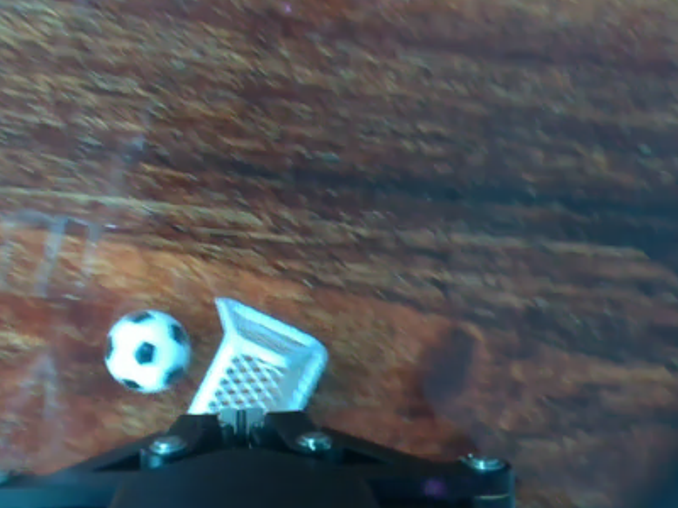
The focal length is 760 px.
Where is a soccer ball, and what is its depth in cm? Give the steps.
Position in the image: (146, 359)
Edge pixels: (147, 310), (147, 392)
Span in the image = 392 − 310 = 82 px
True span ≈ 3.5 cm
Depth = focal length × true span / span in the image = 760 × 3.5 / 82 = 32.4 cm
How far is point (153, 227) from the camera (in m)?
0.355
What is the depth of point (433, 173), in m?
0.371
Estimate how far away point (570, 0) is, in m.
0.370
